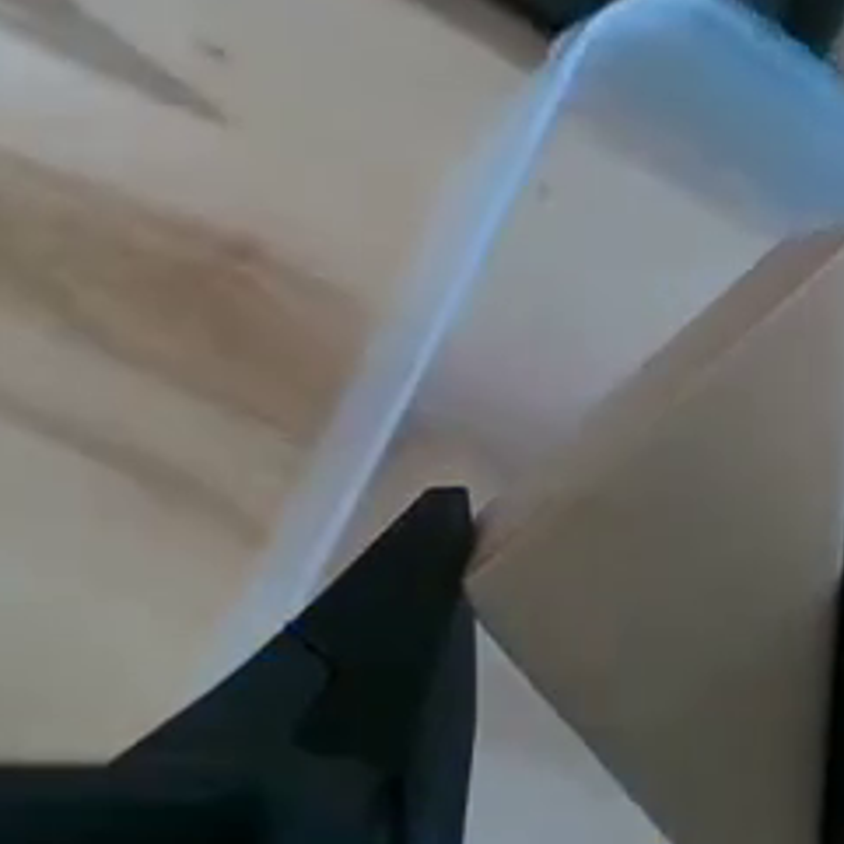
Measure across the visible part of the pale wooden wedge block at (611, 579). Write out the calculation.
Physical span ≈ 2.6 cm
Opposite edges: (474, 568), (834, 598)
Span in the image = √((834 − 474)² + (598 − 568)²) = 361 px
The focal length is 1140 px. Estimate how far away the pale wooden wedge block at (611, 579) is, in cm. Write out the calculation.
Depth = focal length × physical span ÷ span in the image = 1140 × 2.6 ÷ 361 = 8.2 cm
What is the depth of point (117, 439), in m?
0.220
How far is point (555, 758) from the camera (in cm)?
25.0
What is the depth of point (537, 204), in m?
0.238
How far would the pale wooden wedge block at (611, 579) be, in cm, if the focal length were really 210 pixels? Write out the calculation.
Depth = focal length × physical span ÷ span in the image = 210 × 2.6 ÷ 361 = 1.5 cm
